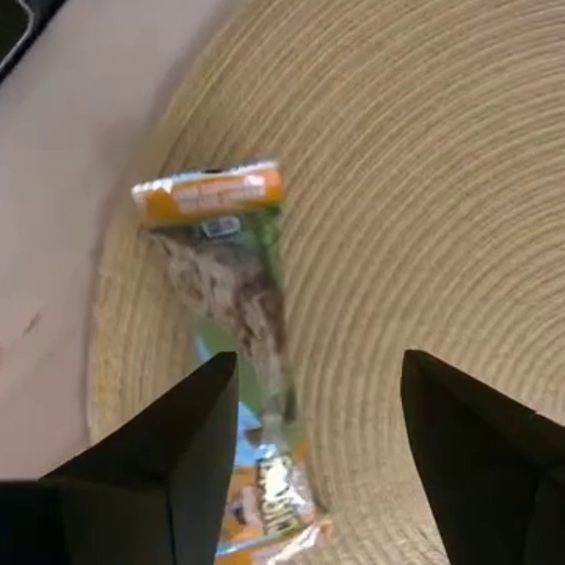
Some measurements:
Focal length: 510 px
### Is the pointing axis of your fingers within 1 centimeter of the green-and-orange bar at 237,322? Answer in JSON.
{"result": false}

